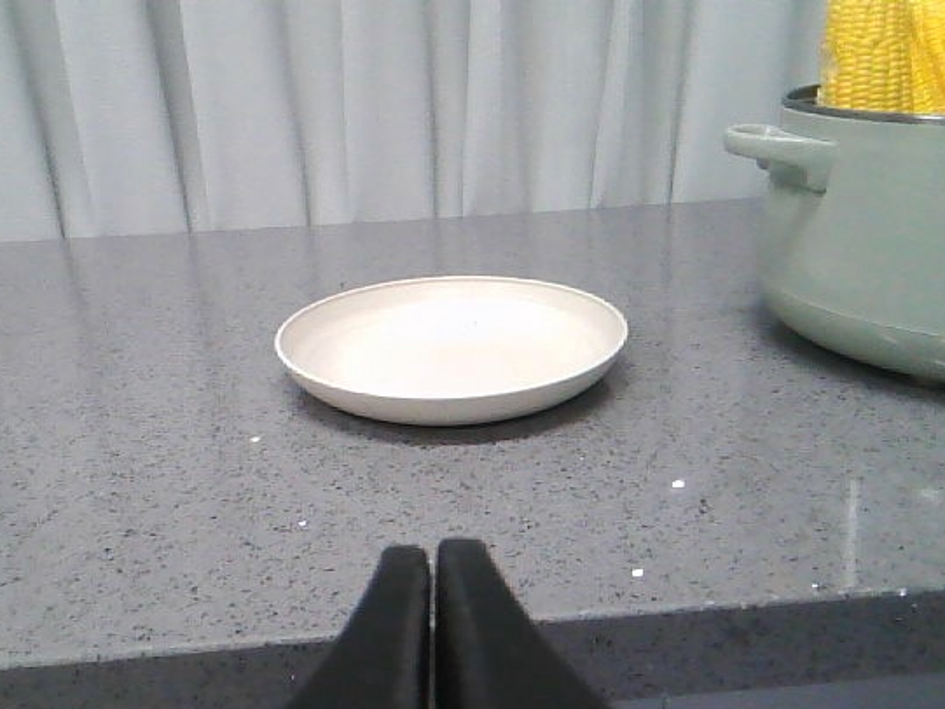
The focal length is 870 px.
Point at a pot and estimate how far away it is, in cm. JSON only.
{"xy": [886, 208], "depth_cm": 41.4}
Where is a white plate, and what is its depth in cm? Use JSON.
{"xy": [432, 350], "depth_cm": 52.2}
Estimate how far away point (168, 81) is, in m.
0.838
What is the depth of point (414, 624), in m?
0.093
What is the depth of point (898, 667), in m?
0.315
